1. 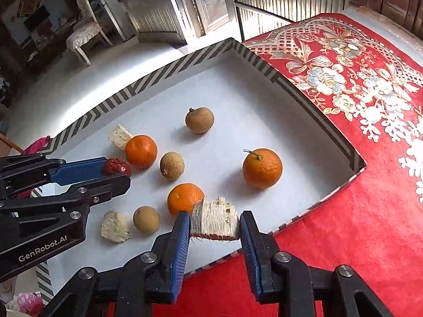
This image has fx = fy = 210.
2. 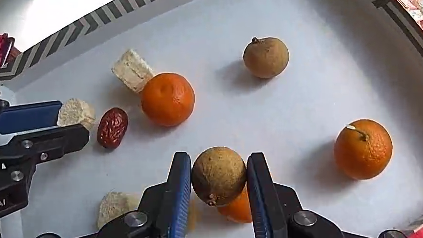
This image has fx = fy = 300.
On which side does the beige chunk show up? Left.
